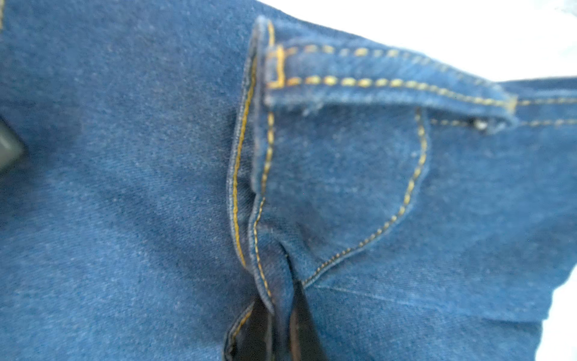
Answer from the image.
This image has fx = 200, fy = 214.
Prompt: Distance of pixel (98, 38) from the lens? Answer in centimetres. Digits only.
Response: 9.1

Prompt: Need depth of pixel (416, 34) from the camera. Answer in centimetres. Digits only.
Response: 11.8

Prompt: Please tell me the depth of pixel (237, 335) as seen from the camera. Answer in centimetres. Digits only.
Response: 9.6

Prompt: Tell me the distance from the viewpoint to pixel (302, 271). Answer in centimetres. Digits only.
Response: 9.3

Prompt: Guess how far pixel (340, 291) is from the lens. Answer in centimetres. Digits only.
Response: 9.8

